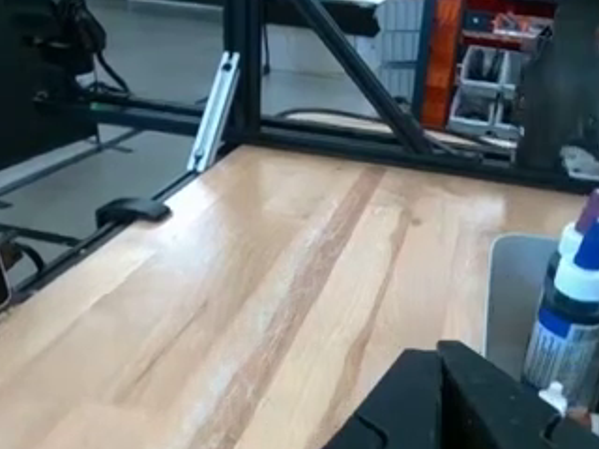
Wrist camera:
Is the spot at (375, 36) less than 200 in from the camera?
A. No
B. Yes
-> B
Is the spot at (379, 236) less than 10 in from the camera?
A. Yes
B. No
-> B
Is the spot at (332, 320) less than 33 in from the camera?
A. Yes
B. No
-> A
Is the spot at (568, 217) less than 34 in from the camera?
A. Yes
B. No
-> A
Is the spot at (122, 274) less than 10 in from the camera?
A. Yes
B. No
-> B
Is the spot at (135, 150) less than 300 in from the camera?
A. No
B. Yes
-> B
